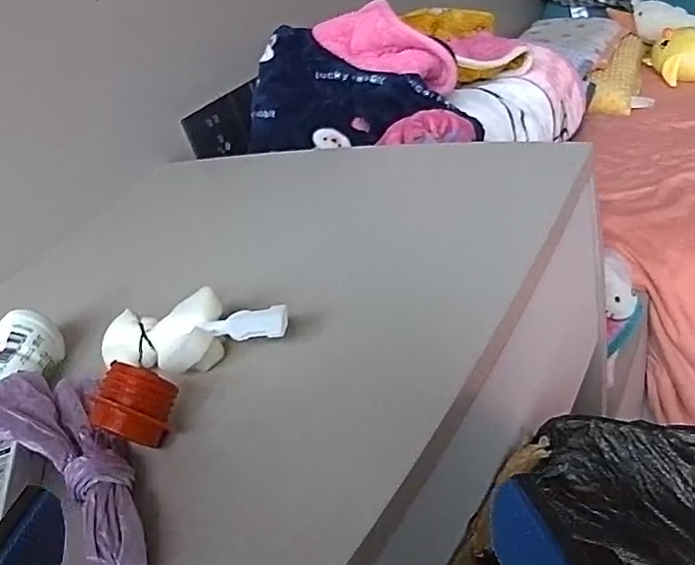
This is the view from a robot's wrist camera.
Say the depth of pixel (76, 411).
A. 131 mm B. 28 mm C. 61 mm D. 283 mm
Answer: D. 283 mm
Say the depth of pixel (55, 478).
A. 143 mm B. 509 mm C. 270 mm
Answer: C. 270 mm
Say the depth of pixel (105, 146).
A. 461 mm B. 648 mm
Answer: B. 648 mm
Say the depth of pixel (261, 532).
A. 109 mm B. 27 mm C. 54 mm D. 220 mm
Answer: D. 220 mm
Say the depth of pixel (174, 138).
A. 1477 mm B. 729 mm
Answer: B. 729 mm
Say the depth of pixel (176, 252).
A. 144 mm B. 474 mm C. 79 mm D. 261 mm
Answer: B. 474 mm
